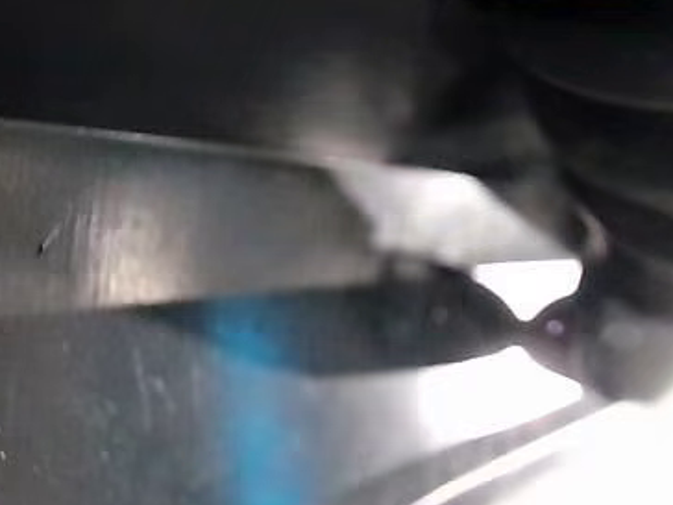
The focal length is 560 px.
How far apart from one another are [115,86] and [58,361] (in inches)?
1.76

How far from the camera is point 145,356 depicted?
97 mm

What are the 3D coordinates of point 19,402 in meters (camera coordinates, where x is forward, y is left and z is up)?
(0.086, 0.051, -0.024)

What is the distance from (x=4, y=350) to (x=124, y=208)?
1.19 inches

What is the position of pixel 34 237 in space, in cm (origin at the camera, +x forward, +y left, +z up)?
(8.9, 4.9, 0.2)

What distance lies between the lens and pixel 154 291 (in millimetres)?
99

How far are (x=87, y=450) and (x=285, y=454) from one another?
3.8 centimetres

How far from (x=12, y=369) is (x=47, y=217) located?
0.025m

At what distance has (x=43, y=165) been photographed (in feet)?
0.298

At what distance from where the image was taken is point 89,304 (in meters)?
0.093

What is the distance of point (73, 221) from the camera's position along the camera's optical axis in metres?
0.092

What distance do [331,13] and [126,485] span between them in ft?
0.265

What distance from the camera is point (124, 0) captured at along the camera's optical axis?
6.5cm

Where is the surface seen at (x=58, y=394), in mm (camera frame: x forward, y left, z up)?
(89, 46, -24)

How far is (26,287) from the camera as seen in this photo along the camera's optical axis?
0.088 meters

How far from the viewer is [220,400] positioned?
10.4 cm

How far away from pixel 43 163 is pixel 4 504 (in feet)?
0.180

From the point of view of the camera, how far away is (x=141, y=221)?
0.098m
